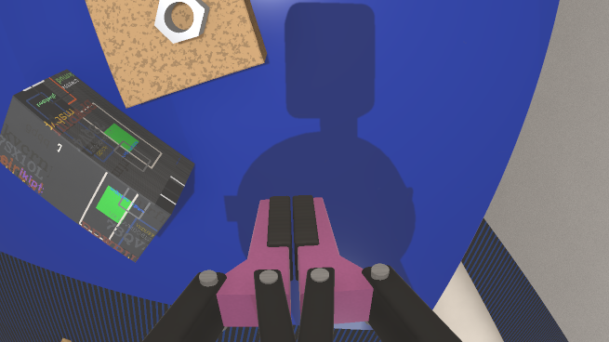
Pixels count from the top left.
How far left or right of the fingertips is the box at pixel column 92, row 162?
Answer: left 4 in
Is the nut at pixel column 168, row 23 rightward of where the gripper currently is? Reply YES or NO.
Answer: NO
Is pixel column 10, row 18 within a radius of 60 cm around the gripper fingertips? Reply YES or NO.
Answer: YES
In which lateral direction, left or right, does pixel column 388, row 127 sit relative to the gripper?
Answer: right
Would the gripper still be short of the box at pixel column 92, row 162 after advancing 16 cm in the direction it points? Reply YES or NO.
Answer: NO
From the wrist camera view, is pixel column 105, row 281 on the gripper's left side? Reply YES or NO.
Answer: YES
